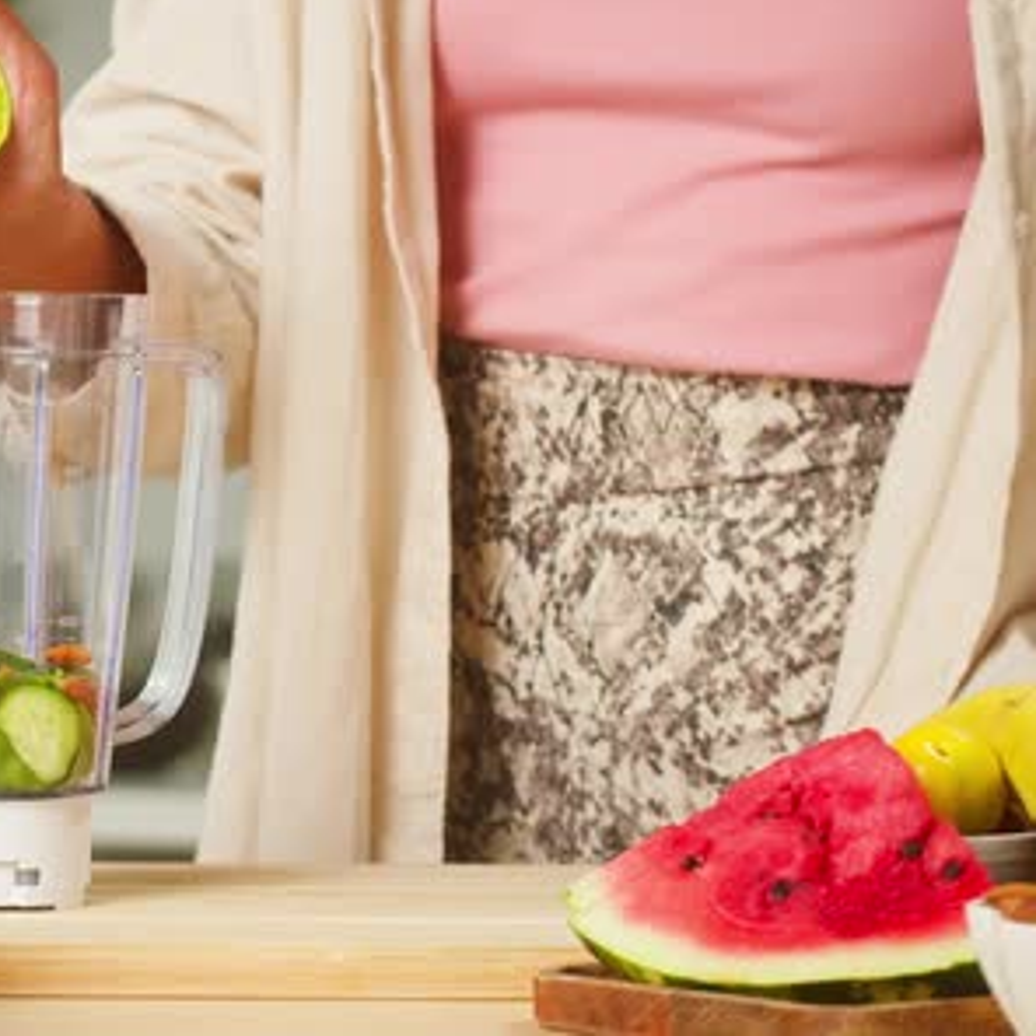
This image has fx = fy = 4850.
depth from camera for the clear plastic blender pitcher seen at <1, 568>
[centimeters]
~196.7 centimeters
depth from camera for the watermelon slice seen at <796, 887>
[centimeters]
~172.9 centimeters
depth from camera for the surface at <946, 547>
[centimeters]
~220.8 centimeters
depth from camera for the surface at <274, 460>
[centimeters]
~239.0 centimeters
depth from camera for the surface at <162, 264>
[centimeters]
~228.8 centimeters
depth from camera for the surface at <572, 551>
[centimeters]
~233.7 centimeters
